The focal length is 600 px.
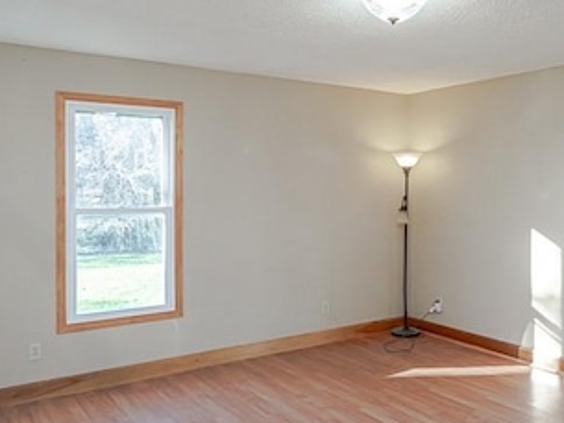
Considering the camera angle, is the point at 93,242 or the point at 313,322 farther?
the point at 313,322

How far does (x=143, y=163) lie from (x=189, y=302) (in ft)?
3.73

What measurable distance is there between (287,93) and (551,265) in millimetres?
2659

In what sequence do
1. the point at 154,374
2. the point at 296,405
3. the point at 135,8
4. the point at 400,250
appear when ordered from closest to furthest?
1. the point at 135,8
2. the point at 296,405
3. the point at 154,374
4. the point at 400,250

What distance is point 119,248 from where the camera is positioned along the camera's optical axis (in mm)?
4766

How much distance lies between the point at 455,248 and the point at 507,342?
986 mm

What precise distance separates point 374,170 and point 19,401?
3428mm

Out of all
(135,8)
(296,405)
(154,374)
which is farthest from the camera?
(154,374)

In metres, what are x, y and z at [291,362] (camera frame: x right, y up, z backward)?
(0.10, -1.24, -5.02)

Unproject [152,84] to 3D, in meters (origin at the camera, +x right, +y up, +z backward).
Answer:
(-0.95, 0.97, -4.75)

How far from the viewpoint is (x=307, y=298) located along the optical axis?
18.0 ft

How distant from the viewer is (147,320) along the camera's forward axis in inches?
188

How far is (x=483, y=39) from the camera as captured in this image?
3699 millimetres

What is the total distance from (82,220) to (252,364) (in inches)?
67.6

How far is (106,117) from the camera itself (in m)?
4.69

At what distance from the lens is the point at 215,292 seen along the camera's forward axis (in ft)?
16.6

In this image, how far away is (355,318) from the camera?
578cm

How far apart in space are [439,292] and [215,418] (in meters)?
2.66

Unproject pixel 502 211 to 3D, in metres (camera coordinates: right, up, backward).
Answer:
(1.89, 0.00, -4.98)

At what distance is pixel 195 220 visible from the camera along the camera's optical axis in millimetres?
4949

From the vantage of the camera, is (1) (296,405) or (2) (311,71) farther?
(2) (311,71)

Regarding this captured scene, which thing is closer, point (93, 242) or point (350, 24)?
point (350, 24)

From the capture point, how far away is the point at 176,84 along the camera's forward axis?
4836 millimetres
